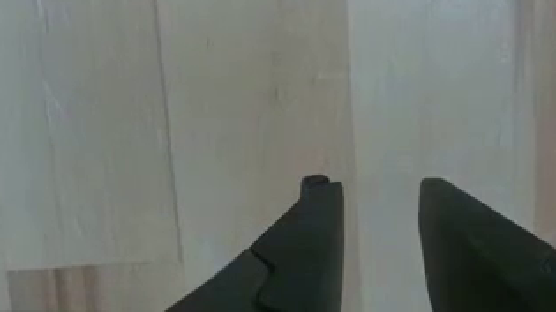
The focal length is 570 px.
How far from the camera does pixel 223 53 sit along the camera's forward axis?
134mm

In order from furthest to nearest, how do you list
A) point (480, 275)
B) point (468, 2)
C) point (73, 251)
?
point (73, 251) > point (468, 2) > point (480, 275)

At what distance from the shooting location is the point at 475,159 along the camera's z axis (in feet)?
0.445

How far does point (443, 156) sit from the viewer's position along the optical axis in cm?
13.6

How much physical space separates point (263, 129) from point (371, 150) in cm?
2.6

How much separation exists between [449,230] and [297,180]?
5.8 centimetres

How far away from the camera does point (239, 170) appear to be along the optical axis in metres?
0.140

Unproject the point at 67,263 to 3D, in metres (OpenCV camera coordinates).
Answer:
(-0.051, 0.026, 0.148)

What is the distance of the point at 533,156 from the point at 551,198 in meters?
0.012

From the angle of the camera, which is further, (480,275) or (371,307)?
(371,307)

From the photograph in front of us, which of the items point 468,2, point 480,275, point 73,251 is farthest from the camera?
point 73,251

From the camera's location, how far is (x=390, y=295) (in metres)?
0.145

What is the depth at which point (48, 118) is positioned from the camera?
140mm

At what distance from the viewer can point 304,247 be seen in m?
0.076

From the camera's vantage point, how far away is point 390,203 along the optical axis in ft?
0.458

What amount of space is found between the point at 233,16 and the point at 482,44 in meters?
0.058

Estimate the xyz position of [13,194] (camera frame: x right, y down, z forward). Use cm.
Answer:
(-6.3, 0.9, 14.5)

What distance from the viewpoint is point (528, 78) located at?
0.130 meters

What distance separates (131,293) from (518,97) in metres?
0.106

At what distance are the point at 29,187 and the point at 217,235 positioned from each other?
0.047m

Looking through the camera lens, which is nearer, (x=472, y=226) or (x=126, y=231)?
(x=472, y=226)

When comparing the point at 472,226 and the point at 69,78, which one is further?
the point at 69,78

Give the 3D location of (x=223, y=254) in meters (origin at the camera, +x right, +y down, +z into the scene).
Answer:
(-0.013, 0.024, 0.145)
